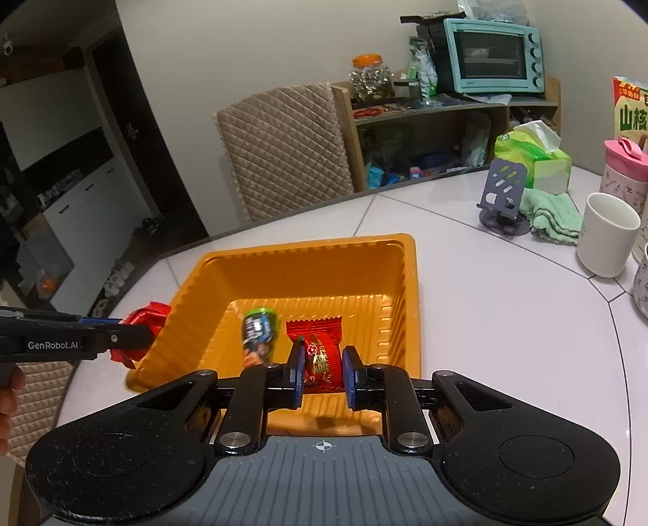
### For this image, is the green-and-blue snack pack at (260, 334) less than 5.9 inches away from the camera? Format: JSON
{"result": false}

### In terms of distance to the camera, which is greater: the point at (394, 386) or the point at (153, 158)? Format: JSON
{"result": "point at (153, 158)"}

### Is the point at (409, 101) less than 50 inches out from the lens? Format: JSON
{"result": true}

